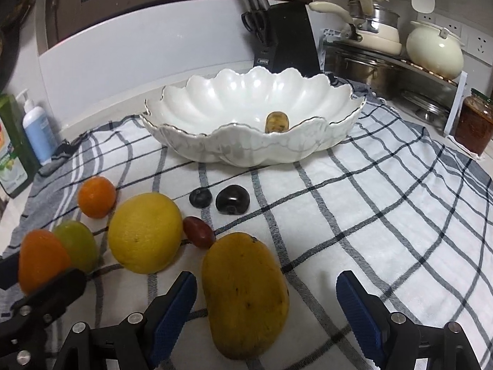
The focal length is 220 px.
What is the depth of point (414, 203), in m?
0.202
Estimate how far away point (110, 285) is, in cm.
13.6
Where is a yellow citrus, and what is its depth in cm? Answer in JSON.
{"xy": [145, 233], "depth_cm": 11.9}
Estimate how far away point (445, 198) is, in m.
0.208
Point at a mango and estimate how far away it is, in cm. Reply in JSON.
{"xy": [245, 295], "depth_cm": 10.7}
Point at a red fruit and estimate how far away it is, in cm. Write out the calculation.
Position in the image: (198, 231)
Opposite edges: (190, 243), (204, 221)
Apparent size = sqrt((204 - 190)^2 + (243 - 221)^2) = 26 px
Physical size ≈ 2.0 cm
Depth = focal length * physical size / apparent size = 220 * 2.0 / 26 = 16.9 cm
